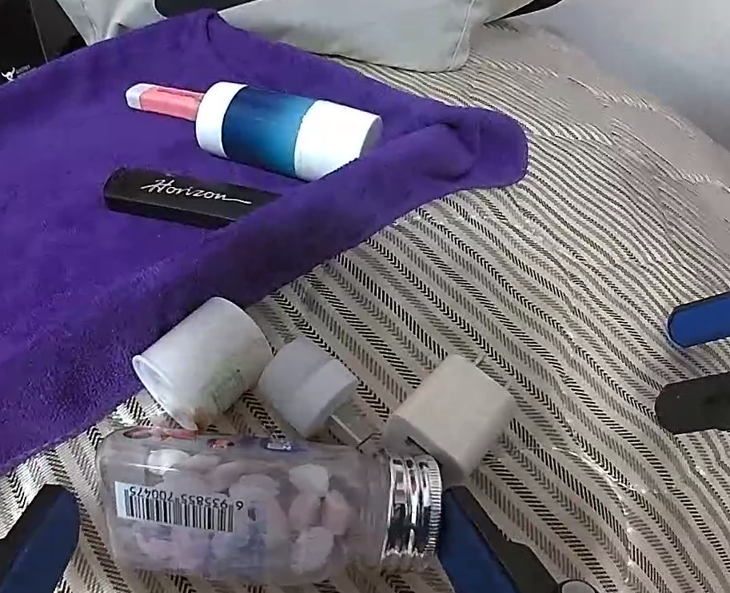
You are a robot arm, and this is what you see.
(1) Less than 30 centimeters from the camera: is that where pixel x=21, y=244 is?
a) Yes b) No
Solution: a) Yes
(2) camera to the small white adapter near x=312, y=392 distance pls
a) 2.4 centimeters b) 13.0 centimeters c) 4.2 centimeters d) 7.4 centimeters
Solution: b) 13.0 centimeters
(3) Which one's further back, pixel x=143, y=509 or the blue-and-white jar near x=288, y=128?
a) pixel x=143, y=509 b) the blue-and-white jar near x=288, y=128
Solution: b) the blue-and-white jar near x=288, y=128
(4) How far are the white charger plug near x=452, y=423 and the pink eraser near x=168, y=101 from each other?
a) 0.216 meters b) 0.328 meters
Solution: a) 0.216 meters
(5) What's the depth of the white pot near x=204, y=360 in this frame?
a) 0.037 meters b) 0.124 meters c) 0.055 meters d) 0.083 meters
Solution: b) 0.124 meters
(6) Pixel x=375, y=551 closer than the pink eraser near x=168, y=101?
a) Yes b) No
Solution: a) Yes
